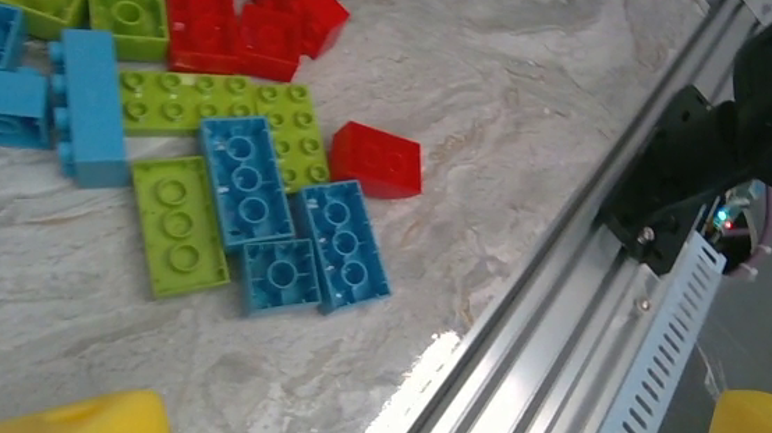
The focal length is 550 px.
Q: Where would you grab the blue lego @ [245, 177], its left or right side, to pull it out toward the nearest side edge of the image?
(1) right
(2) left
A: 2
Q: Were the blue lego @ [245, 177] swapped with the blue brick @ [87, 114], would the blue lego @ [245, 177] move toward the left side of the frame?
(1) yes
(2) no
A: 1
